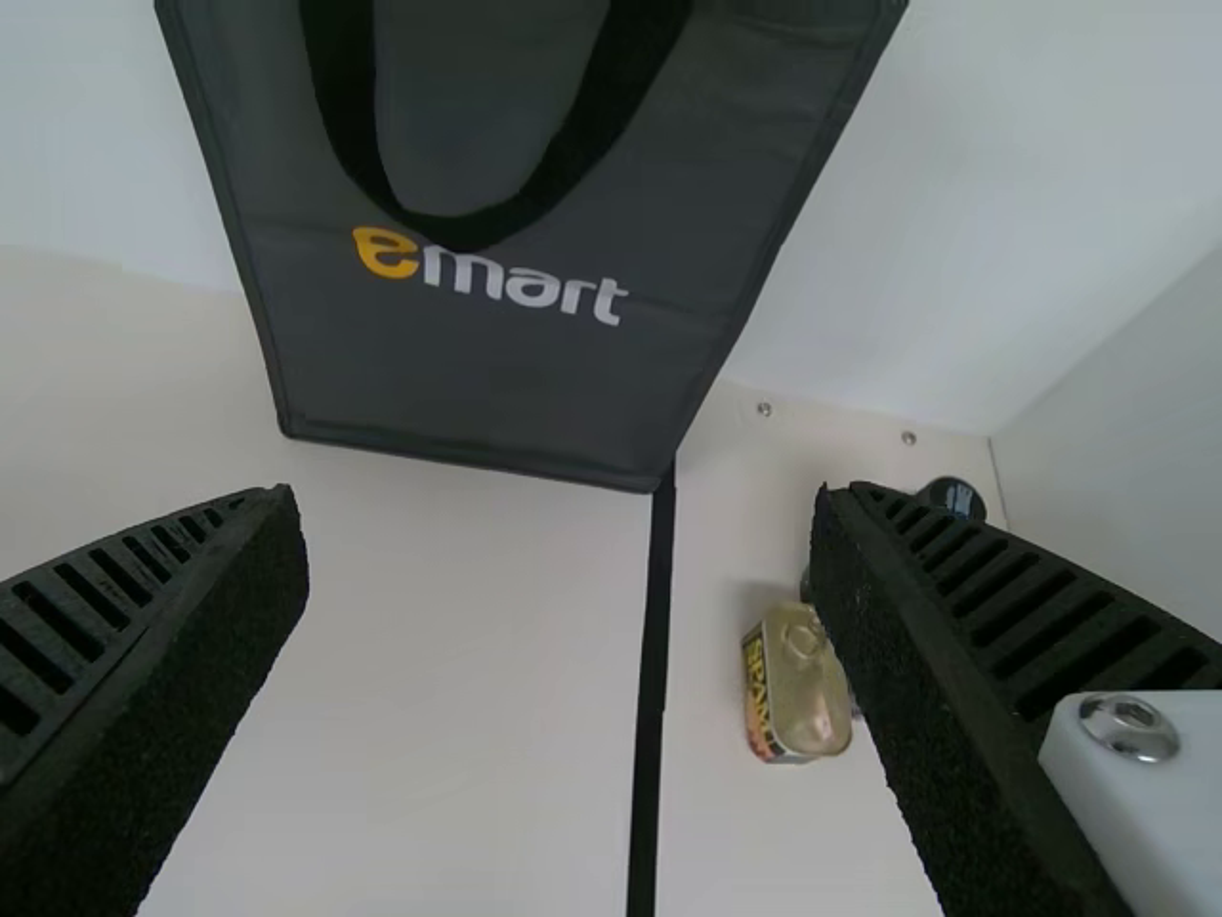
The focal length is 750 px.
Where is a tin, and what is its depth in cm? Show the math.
Pixel: (799, 684)
Endpoints: (792, 602), (803, 762)
Size in pixels = sqrt((803 - 792)^2 + (762 - 602)^2) = 160 px
Physical size ≈ 10.4 cm
Distance from the camera = focal length * physical size / size in pixels = 750 * 10.4 / 160 = 48.8 cm
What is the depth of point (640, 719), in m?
0.507
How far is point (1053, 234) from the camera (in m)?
0.512
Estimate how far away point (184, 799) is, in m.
0.080
